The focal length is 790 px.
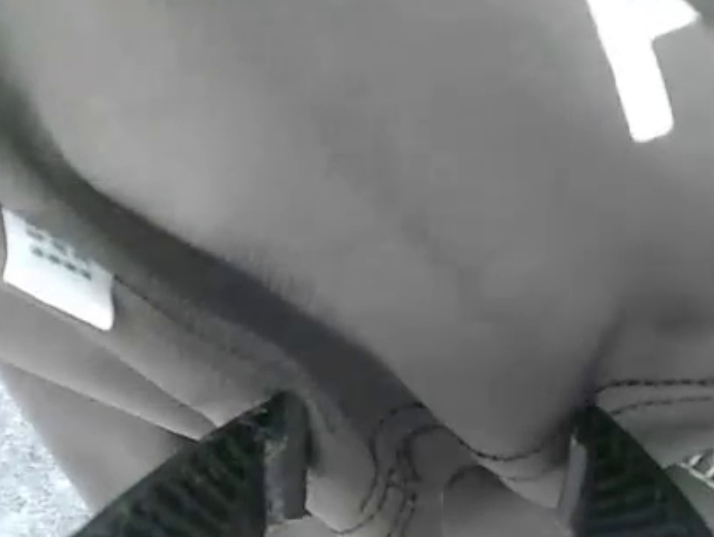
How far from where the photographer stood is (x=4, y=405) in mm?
171

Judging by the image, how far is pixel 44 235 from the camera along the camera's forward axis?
0.123 m

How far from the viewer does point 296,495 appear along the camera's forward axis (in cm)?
12.5

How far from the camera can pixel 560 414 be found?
12.5cm

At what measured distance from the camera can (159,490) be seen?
0.343ft

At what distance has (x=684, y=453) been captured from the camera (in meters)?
0.123

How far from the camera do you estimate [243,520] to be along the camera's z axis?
0.344ft
